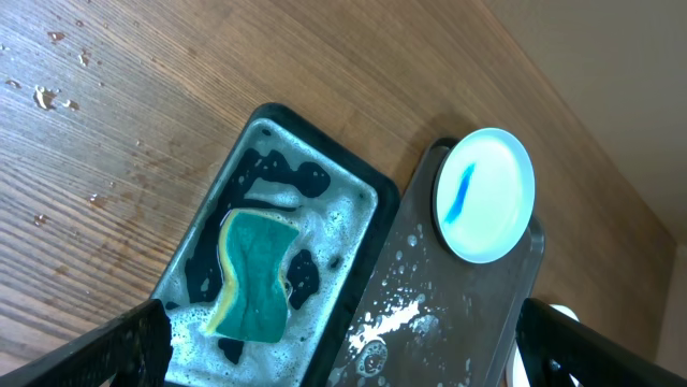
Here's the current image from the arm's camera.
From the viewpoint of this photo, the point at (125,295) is 29.4cm away.
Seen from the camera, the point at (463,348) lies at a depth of 48.5cm.
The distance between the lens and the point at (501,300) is 52.9cm.
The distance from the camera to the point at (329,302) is 38.2cm.
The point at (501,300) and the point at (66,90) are 58.2cm apart.
